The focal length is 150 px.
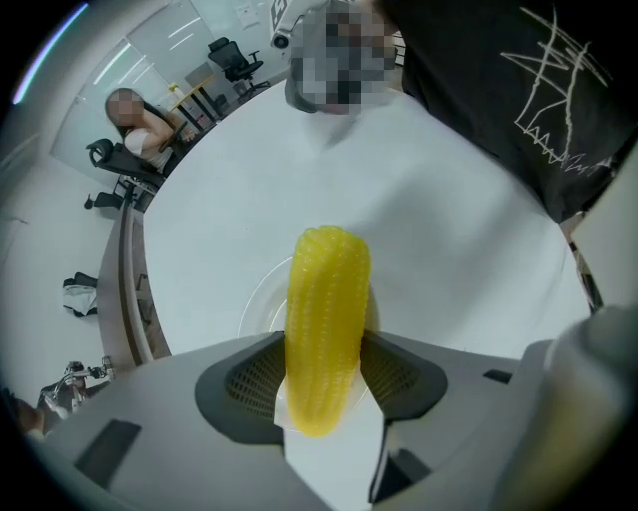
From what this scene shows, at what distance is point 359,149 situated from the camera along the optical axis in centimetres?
14.3

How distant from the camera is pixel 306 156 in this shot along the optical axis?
0.511 feet

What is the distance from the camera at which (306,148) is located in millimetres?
157

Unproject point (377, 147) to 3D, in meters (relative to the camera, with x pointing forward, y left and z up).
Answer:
(0.139, -0.064, 0.119)

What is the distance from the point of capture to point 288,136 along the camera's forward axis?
164 millimetres

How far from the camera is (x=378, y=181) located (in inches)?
5.44

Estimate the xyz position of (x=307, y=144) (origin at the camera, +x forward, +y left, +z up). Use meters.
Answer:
(0.157, 0.014, 0.133)

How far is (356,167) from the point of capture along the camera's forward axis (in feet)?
0.470

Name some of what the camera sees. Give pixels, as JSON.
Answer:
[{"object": "corn cob", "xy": [327, 309]}, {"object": "plate", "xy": [259, 298]}]

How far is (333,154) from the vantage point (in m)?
0.149

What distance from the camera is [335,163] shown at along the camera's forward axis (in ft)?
0.486
